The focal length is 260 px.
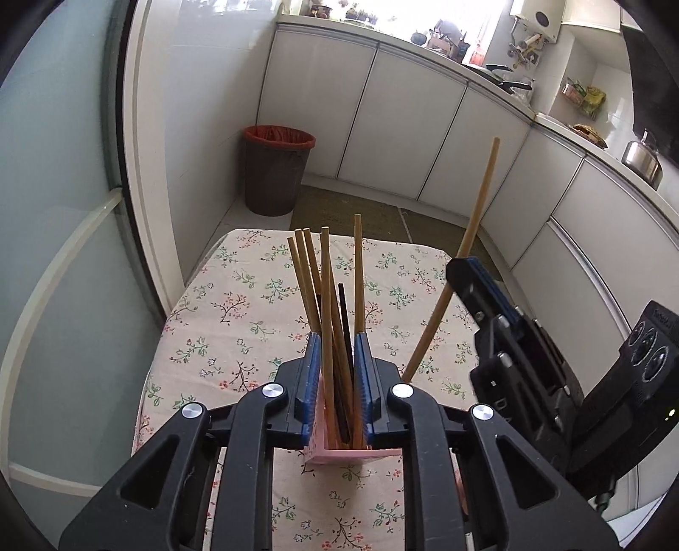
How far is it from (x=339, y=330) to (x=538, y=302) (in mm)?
1016

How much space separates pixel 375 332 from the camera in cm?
37.7

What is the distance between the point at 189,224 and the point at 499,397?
71.5 centimetres

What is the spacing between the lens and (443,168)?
106.3 cm

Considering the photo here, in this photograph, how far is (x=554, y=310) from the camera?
72.4 centimetres

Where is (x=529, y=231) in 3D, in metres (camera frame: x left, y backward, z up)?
(-0.817, -0.899, 0.200)

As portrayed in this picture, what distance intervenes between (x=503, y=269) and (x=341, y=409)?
117.3 centimetres

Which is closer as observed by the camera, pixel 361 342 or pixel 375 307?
pixel 361 342

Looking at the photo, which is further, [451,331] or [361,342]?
[451,331]

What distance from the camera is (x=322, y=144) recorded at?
3.303 feet

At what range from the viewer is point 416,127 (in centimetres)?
93.5

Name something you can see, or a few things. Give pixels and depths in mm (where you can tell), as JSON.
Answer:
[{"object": "chopsticks", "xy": [326, 296], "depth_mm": 161}, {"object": "bin", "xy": [276, 169], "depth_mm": 809}, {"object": "basket", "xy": [340, 455], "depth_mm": 159}, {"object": "cabinets", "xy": [407, 127], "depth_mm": 937}, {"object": "single chopstick", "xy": [463, 250]}, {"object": "table", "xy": [237, 322], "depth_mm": 329}]

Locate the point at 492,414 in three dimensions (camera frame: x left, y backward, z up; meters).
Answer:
(-0.047, -0.063, -0.042)

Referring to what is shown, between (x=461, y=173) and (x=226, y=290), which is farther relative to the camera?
(x=461, y=173)

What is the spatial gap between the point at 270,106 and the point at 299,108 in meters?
0.123

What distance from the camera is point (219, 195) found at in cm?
77.1

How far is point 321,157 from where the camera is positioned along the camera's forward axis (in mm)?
1052

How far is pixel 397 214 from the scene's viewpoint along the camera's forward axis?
120.3 cm
